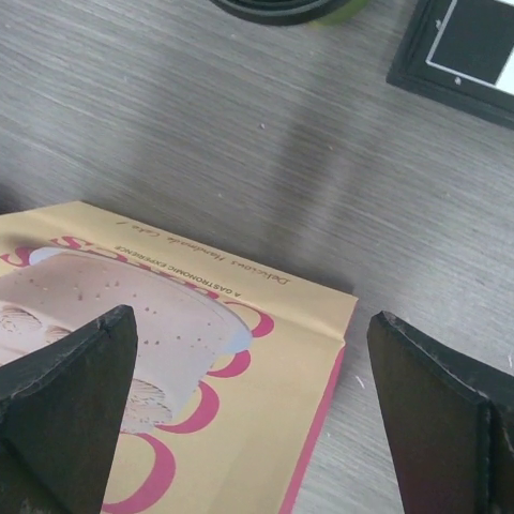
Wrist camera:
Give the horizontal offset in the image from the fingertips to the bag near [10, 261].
left 126mm

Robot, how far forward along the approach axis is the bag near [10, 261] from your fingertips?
71mm

